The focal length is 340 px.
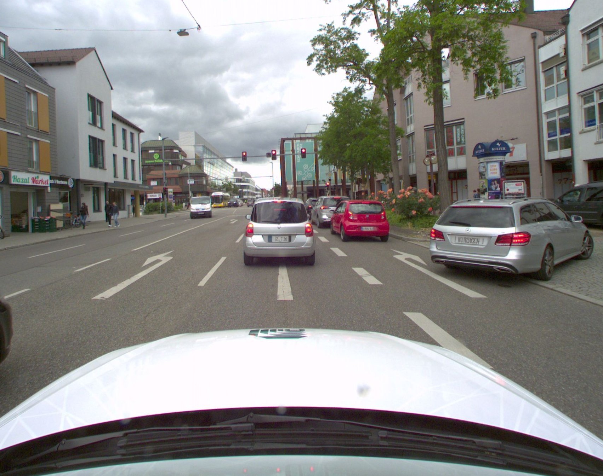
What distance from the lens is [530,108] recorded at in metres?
24.8

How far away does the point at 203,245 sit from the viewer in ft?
36.5

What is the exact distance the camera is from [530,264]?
631 cm

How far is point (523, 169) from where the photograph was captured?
28.3m

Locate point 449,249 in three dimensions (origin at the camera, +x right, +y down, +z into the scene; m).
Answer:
(2.74, 0.19, 6.84)

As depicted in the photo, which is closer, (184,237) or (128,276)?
(128,276)

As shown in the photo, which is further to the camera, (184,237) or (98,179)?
(98,179)

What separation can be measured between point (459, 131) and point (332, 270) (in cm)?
2581

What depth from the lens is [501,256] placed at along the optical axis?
245 inches

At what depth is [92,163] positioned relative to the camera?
81.7 feet

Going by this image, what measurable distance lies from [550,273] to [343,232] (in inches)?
249

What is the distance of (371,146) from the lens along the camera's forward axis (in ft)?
70.7

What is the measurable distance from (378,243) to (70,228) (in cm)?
1927

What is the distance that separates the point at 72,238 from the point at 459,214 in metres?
17.0

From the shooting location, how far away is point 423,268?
303 inches

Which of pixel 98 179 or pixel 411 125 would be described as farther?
pixel 411 125

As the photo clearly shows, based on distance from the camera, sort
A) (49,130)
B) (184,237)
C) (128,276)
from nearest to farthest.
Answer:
1. (128,276)
2. (184,237)
3. (49,130)

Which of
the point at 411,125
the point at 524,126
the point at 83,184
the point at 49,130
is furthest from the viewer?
the point at 411,125

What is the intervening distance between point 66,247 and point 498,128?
2859cm

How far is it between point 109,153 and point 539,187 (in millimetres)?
32794

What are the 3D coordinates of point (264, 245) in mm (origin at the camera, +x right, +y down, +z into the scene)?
(-861, 144, 7563)

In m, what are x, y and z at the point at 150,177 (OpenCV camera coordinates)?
(-32.96, -12.82, 70.75)

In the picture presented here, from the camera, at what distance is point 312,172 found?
214 ft
